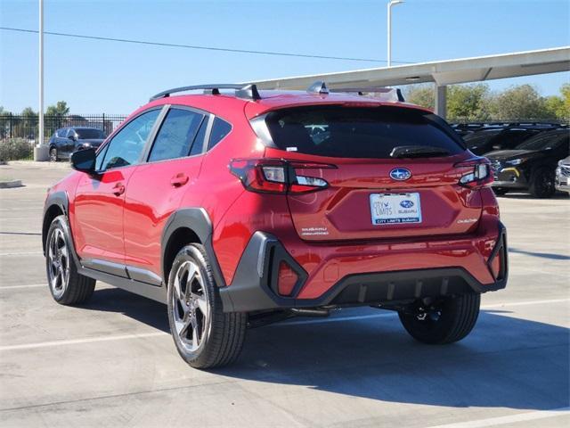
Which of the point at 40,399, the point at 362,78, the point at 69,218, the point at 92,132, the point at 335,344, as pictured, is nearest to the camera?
the point at 40,399

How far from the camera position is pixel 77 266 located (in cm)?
768

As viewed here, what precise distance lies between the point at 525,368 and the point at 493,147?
18.8 meters

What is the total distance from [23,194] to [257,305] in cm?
1823

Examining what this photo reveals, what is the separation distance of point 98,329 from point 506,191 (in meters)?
17.6

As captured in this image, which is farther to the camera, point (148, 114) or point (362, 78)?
point (362, 78)

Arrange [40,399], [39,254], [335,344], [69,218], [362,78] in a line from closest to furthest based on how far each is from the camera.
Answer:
[40,399]
[335,344]
[69,218]
[39,254]
[362,78]

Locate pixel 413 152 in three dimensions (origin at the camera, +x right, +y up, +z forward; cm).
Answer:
(79, 38, 564)

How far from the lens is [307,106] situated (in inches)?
224

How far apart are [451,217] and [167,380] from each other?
201 centimetres

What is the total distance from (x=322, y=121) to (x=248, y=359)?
167cm

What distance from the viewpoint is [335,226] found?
5.33m

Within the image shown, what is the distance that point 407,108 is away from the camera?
235 inches

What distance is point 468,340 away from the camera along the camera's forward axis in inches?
265

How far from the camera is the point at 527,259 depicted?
1109 centimetres

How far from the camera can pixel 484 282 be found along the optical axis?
5.77 m

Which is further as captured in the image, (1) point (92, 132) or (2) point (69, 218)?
(1) point (92, 132)

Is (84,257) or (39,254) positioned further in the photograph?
(39,254)

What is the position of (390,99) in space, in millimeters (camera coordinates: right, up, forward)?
(730, 791, 6332)

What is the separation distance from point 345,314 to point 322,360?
169 cm

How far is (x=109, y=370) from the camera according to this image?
5.79 m

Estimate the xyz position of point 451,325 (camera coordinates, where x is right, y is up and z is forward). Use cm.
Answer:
(116, -78, 641)

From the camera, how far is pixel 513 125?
2492cm
